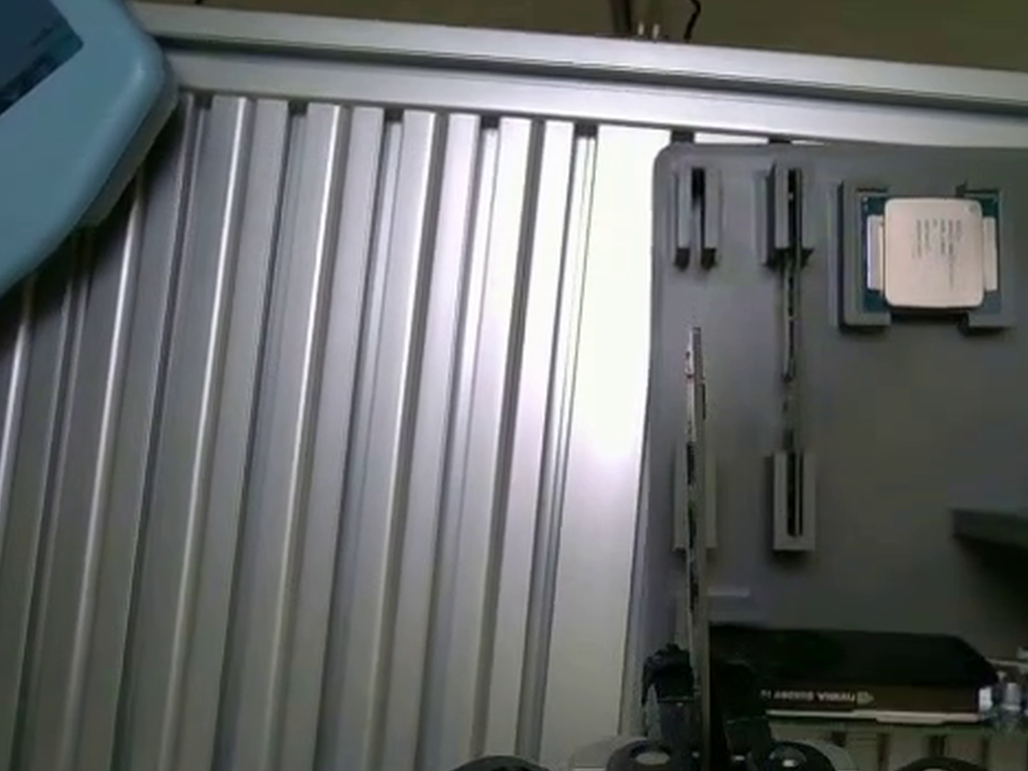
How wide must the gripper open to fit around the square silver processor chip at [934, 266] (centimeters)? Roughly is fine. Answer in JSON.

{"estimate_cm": 4}

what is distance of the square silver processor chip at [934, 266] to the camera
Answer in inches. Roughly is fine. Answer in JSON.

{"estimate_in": 13}

